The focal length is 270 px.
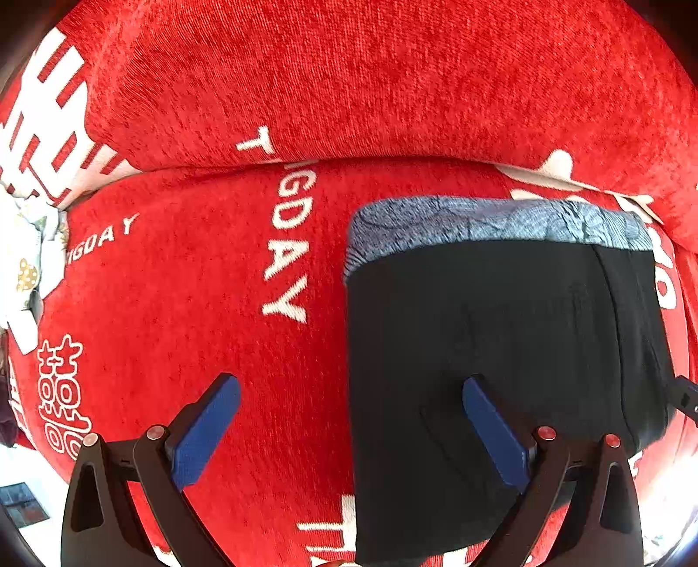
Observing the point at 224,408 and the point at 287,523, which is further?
the point at 287,523

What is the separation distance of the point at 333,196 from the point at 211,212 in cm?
11.5

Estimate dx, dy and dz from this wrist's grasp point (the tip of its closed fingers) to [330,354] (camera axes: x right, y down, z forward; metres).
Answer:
(-0.013, 0.003, 0.046)

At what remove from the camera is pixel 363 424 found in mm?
117

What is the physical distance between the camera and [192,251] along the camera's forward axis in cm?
20.7

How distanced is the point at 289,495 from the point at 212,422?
11.9cm

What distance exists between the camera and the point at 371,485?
106 mm

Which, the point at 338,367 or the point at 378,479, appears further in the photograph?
the point at 338,367

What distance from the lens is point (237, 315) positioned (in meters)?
0.190

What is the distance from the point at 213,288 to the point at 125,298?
11.6 centimetres

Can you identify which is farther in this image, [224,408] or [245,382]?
[245,382]

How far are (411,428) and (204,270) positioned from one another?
19.3 cm

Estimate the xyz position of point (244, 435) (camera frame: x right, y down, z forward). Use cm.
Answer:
(-7.7, 10.1, 16.7)

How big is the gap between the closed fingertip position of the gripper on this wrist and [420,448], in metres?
0.053

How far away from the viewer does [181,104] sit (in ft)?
0.472

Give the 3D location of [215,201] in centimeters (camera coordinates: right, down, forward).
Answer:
(-12.5, -8.9, 21.7)

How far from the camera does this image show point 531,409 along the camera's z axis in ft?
0.336

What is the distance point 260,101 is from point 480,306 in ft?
0.648

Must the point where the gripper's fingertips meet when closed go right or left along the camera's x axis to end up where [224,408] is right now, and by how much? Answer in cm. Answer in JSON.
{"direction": "left", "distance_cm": 5.2}

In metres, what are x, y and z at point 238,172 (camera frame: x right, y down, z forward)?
(-0.108, -0.121, 0.226)

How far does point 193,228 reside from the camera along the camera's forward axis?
0.212 m

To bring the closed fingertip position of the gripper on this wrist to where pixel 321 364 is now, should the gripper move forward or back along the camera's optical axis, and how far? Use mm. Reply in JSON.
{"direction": "forward", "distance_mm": 45}

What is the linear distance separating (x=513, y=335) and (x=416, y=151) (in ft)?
0.493

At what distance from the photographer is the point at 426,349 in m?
0.117

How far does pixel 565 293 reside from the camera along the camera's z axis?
0.113 metres
